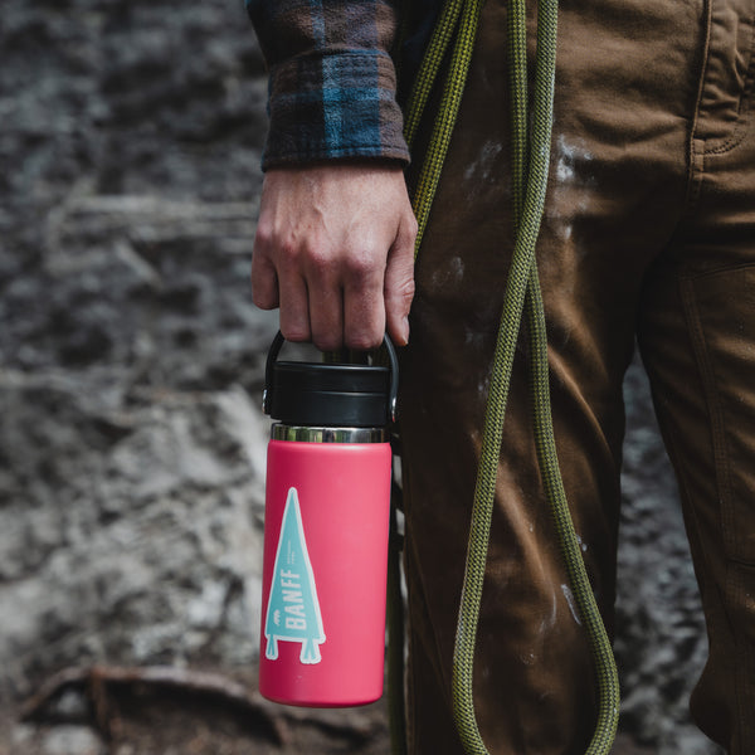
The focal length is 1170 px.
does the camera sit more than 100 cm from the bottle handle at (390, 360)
No
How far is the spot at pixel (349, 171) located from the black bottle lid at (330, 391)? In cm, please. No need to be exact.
That's roughly 12 cm.
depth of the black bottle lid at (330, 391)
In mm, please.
Roughly 667 mm.
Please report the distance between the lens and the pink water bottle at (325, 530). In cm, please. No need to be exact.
Maybe 66 cm.
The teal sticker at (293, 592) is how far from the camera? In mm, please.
Close to 652 mm.
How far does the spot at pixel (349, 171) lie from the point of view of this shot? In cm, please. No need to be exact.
Approximately 66 cm.
